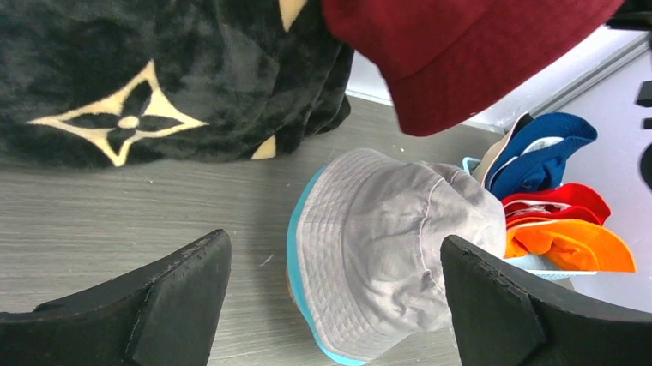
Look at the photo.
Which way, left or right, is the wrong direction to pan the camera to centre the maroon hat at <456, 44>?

Left

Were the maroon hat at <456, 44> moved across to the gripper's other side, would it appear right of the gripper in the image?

No

